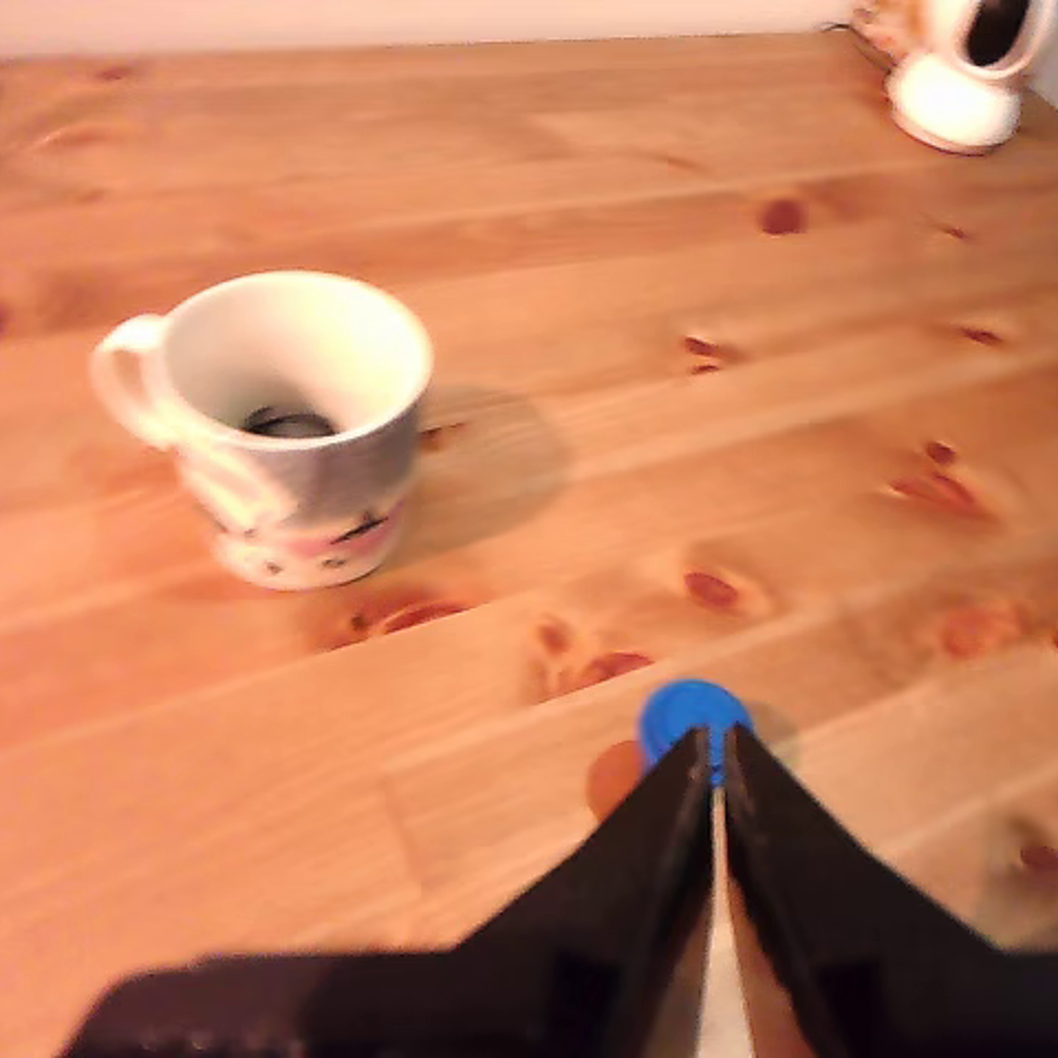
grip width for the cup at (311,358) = 9.2 cm
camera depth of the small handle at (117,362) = 33.3 cm
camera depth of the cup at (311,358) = 36.2 cm
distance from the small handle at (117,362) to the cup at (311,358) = 6.1 cm
